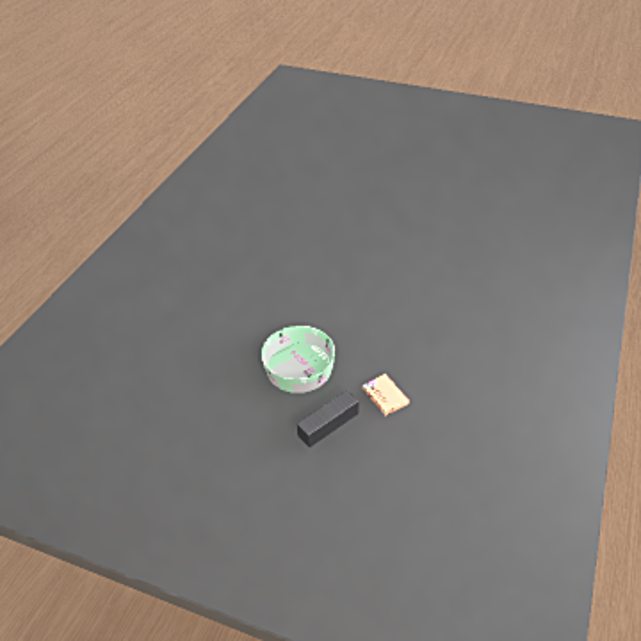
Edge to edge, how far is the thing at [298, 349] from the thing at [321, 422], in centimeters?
4.1
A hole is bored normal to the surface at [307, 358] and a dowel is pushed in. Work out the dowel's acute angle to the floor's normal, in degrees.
0
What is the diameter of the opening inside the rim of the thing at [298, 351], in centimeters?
9.5
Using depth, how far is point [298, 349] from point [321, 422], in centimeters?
15.2
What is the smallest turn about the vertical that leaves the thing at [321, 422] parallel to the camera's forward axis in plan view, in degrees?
52
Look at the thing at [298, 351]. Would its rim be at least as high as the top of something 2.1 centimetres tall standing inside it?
Yes
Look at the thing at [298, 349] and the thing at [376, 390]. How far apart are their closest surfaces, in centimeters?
4.7
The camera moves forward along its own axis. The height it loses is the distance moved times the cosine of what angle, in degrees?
46
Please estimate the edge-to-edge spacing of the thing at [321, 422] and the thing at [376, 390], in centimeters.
2.7
